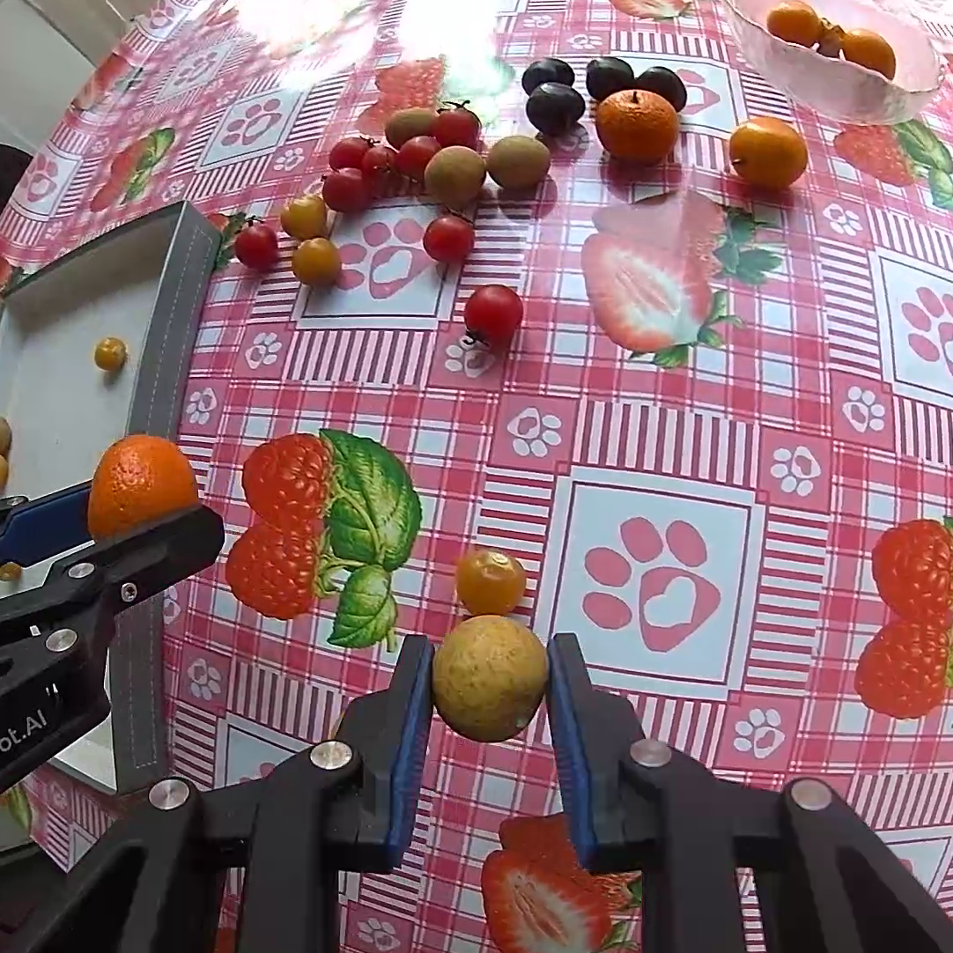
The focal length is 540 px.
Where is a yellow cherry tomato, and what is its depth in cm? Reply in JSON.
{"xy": [491, 582], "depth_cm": 17.3}
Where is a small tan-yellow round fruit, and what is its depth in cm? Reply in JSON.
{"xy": [489, 677], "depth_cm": 10.4}
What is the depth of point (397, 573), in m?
0.201
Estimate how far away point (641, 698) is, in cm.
17.4
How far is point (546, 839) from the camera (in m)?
0.174
